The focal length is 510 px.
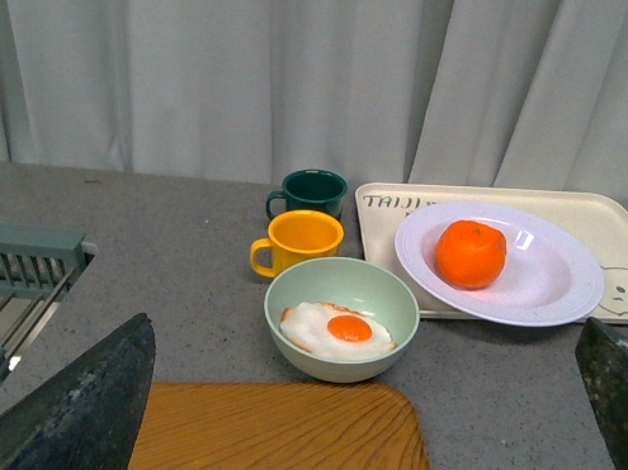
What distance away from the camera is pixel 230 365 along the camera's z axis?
44.5 cm

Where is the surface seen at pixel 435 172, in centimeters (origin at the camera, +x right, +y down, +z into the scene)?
(17.1, -8.7, 71.3)

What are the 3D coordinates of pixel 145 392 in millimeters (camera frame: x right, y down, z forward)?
(-32, 29, 94)

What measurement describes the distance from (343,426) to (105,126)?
0.554 m

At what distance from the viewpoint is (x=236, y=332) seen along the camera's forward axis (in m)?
0.482

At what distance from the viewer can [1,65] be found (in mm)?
695

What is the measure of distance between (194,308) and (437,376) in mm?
242

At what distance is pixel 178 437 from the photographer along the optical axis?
0.370m

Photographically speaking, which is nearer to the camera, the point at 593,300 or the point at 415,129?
the point at 593,300

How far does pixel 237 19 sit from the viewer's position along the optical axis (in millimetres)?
614

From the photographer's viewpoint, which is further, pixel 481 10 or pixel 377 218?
pixel 377 218

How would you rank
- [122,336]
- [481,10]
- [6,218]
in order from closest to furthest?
[122,336] < [481,10] < [6,218]

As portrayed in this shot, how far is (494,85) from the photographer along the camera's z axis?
0.647 metres

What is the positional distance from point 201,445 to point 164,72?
0.484m

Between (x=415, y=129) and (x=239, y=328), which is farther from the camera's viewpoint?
(x=415, y=129)

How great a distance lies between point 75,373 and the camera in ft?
0.257

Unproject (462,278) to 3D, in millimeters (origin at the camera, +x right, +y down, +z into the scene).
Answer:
(155, 45, 529)

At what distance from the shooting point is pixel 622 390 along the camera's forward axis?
8.5 centimetres

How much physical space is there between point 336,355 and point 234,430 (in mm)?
103

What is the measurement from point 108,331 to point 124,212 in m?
0.224

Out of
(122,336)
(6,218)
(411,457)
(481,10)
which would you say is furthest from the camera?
(6,218)

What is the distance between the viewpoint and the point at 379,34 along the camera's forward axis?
0.607 metres

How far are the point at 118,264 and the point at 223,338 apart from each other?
17.6 centimetres
